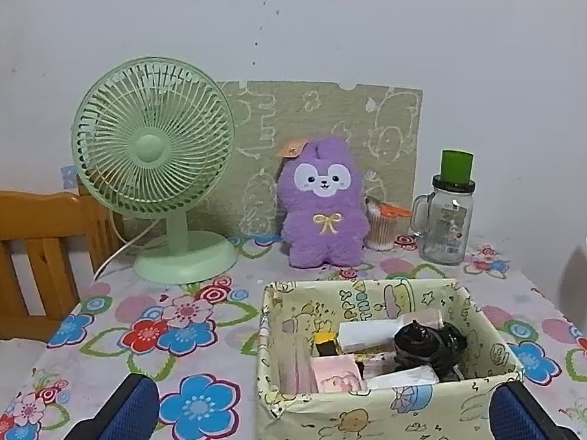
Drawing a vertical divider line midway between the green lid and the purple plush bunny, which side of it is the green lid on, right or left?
right
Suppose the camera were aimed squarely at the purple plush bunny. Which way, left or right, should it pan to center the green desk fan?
left
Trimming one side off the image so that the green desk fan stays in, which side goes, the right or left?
right
